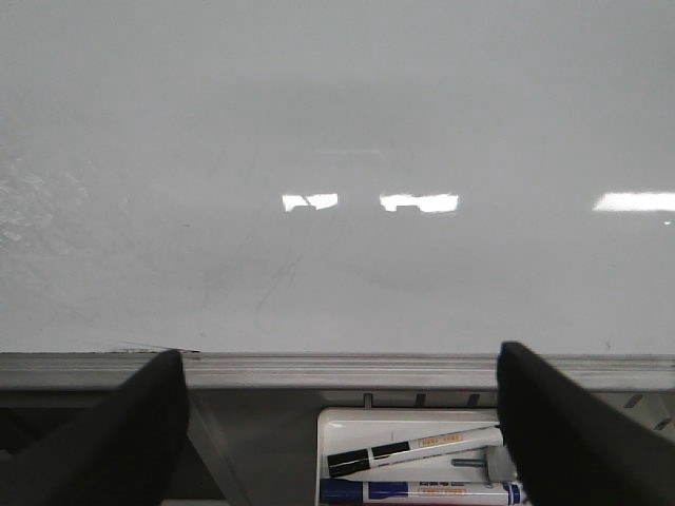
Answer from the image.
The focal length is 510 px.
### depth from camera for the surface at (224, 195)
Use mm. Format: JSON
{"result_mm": 263}

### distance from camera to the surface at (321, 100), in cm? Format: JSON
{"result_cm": 25.4}

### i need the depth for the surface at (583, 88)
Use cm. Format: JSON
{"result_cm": 24.8}

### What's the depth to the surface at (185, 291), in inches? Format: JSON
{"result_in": 10.7}

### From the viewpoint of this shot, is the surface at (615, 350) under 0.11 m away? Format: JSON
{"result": false}

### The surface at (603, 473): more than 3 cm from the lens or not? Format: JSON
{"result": true}

